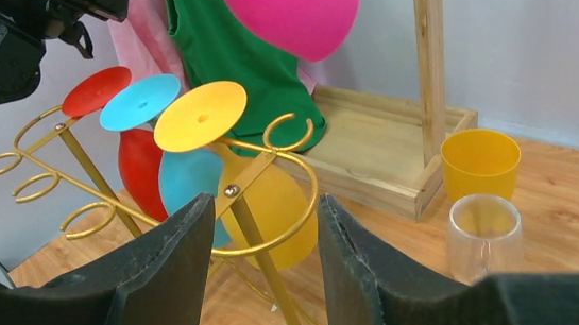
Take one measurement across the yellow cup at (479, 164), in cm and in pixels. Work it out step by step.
Actual size ≈ 8.1 cm
Edge pixels: (443, 165), (519, 163)
Size in pixels = sqrt((519 - 443)^2 + (165 - 163)^2) = 76 px
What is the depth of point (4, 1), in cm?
36.4
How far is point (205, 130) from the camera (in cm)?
29.1
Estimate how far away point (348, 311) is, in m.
0.085
